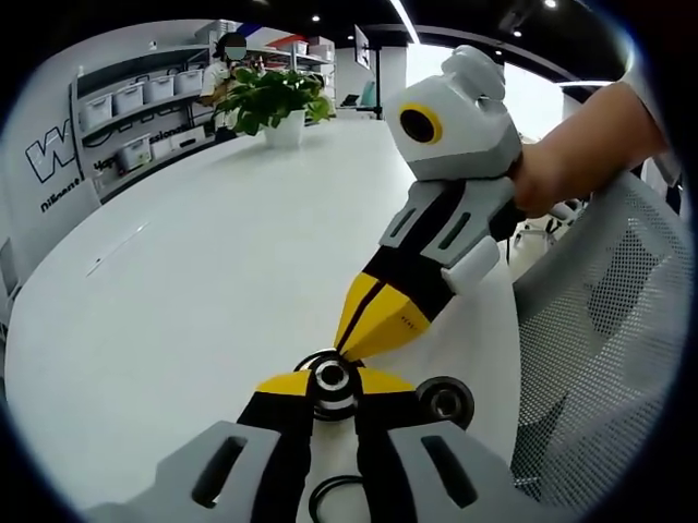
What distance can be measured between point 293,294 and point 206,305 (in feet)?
0.28

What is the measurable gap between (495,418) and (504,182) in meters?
0.15

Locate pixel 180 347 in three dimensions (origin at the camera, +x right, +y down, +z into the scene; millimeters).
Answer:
(-138, 69, 149)

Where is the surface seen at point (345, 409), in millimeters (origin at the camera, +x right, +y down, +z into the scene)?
(0, 80, 110)

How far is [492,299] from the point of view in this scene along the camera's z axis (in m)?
0.19

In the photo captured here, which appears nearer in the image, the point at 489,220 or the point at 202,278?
the point at 489,220

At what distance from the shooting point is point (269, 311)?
0.597 feet

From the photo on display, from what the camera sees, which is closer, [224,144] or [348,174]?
[348,174]

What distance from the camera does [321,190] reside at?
370mm

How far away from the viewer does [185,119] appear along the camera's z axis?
178.5 centimetres

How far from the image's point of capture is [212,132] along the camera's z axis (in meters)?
2.00

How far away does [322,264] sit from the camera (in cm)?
22.6

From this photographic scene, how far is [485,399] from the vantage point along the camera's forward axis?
0.390ft

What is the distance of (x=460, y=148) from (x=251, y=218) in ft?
0.92

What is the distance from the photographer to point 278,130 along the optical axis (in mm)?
626

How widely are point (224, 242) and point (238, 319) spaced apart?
0.424 ft

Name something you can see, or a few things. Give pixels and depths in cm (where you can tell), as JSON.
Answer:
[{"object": "small metal wheel", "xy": [331, 381], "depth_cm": 12.4}, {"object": "black rubber ring", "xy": [310, 362]}, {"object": "mesh chair", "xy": [594, 360]}]

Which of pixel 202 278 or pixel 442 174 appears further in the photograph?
pixel 202 278
